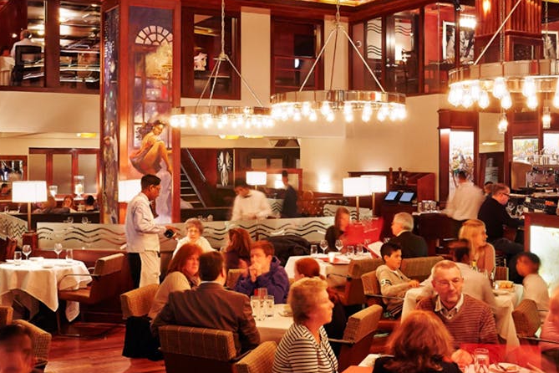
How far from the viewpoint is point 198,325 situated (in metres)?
5.26

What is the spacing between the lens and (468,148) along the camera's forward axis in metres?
15.4

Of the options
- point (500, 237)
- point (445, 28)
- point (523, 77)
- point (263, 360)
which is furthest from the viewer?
point (445, 28)

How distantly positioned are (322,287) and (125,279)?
5.01m

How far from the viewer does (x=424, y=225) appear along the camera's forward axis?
1411 cm

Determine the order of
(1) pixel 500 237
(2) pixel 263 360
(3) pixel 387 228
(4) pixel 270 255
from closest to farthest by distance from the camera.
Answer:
(2) pixel 263 360, (4) pixel 270 255, (1) pixel 500 237, (3) pixel 387 228

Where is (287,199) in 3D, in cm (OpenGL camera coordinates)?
(12, -21, -1278)

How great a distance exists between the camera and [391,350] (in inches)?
142

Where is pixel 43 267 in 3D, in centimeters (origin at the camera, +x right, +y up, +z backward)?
(-254, -87, -844)

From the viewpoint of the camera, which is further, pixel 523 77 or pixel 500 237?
pixel 500 237

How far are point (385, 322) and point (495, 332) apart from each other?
239 centimetres

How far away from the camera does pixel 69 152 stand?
16.6m

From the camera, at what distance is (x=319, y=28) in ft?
57.9

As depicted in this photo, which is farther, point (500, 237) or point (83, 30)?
point (83, 30)

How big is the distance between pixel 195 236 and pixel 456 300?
3.62 meters

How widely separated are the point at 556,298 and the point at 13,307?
6.49 meters

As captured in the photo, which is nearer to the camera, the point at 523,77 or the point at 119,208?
the point at 523,77

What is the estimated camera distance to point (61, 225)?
32.1ft

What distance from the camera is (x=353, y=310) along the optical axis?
8.00m

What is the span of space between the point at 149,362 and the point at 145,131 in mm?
3463

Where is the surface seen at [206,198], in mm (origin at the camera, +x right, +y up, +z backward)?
(-1604, -263, -17276)

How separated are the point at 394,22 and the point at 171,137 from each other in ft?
29.9

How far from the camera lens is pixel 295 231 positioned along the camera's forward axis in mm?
11202
